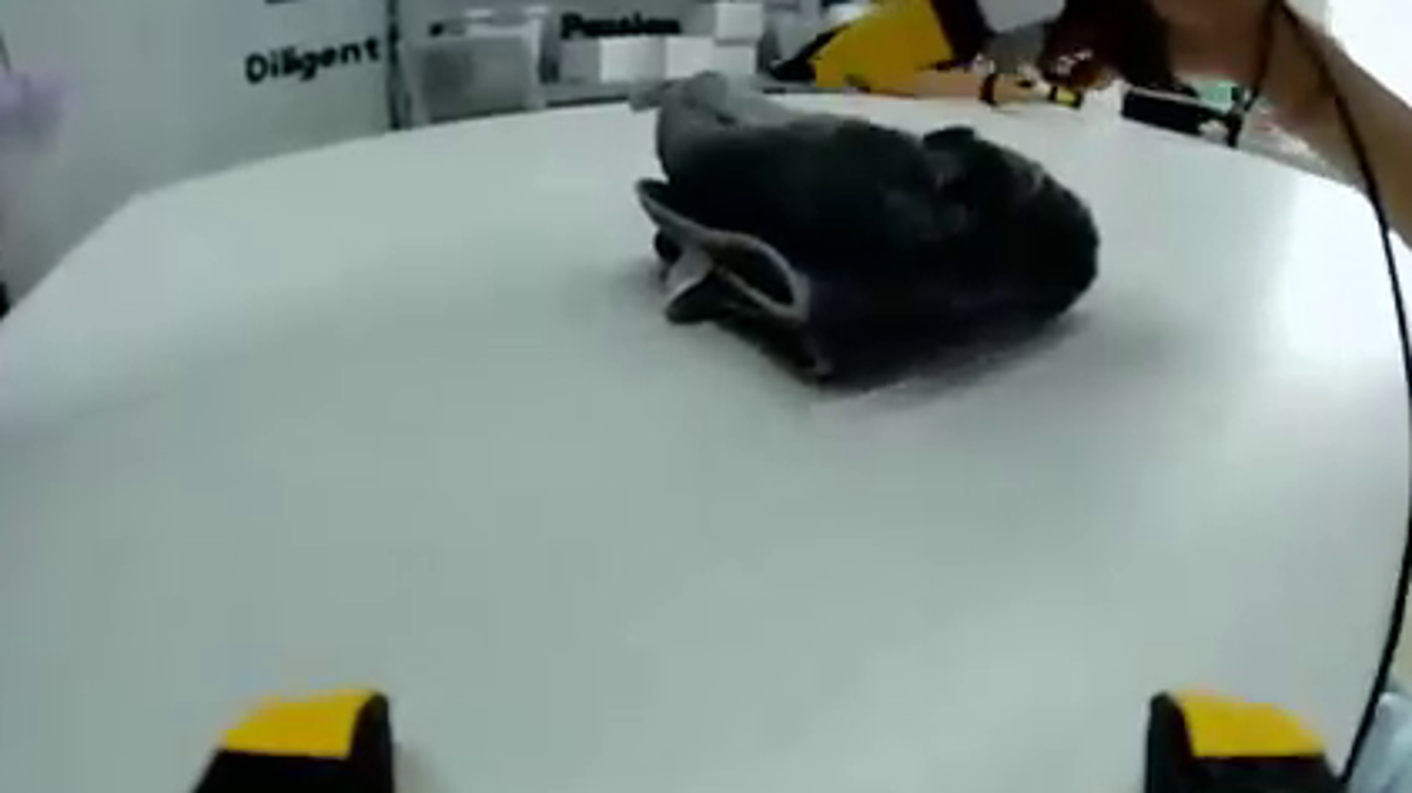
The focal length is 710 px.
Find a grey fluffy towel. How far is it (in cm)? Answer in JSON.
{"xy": [858, 245], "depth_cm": 24.4}
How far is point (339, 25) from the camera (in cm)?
189.1
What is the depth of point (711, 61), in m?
2.418
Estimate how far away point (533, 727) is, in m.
0.123
